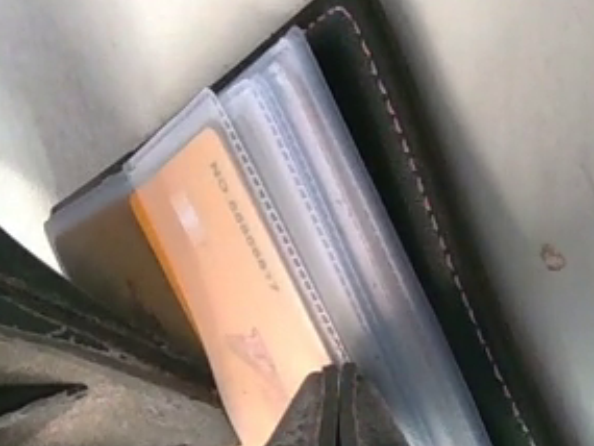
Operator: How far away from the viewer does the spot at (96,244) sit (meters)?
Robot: around 0.232 meters
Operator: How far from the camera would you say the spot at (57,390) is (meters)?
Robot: around 0.204 meters
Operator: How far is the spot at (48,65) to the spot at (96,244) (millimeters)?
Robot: around 50 millimeters
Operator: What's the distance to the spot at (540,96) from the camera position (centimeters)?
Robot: around 11.3 centimeters
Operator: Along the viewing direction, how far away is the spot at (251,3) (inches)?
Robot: around 6.2 inches
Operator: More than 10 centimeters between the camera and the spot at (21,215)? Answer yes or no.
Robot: yes
